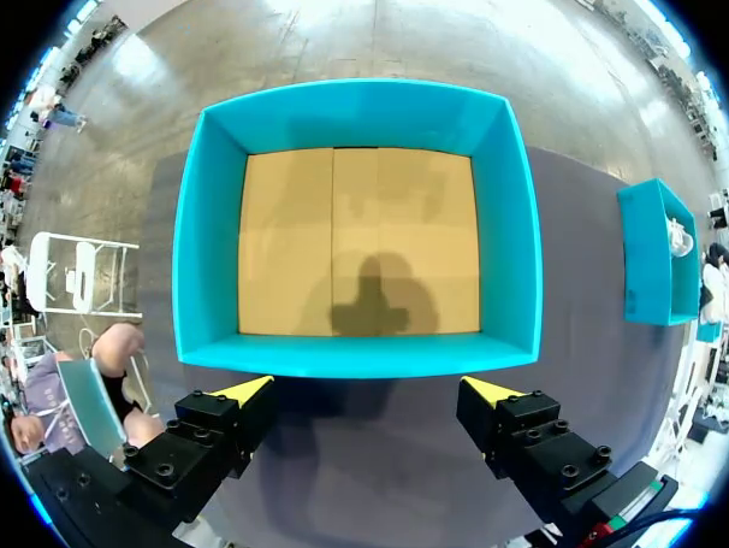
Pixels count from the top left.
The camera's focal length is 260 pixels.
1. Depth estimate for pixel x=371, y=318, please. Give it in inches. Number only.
13.5
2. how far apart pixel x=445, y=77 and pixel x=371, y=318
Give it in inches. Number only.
56.5
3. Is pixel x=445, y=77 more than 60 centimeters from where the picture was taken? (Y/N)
Y
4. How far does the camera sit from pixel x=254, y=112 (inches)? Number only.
9.9
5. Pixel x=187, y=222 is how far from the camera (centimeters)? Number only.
22.8
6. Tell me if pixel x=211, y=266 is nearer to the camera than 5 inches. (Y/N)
N
